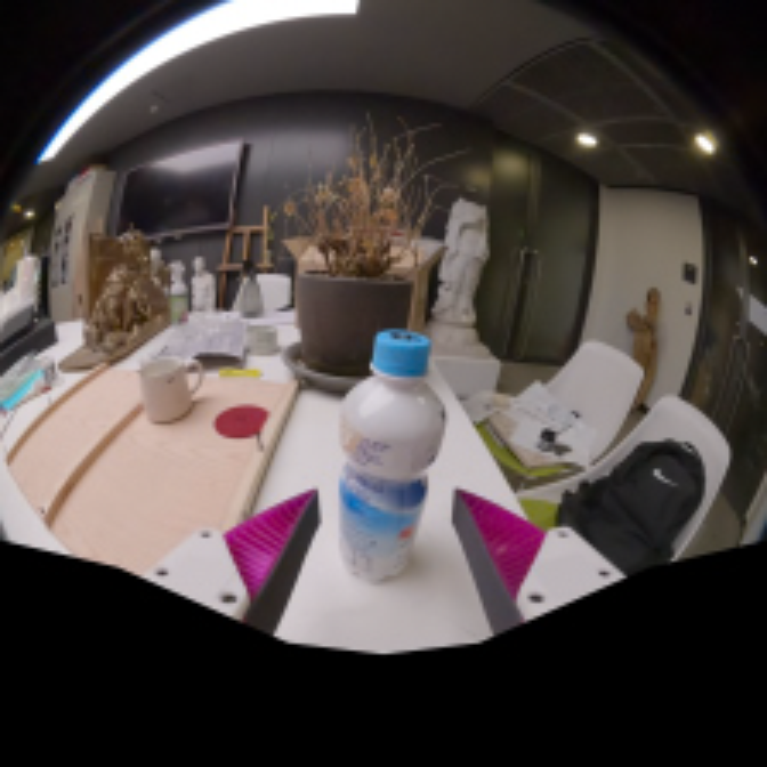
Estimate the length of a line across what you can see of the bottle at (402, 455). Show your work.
Real size ~ 5.2 cm
Edges: (347, 455), (436, 455)
Size in the image = 436 - 347 = 89 px
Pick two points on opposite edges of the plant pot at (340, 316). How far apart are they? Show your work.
Real size ~ 19.6 cm
Edges: (299, 323), (405, 323)
Size in the image = 405 - 299 = 106 px
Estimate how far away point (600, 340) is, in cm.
308.4
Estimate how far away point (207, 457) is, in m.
0.328
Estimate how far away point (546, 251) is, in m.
2.786
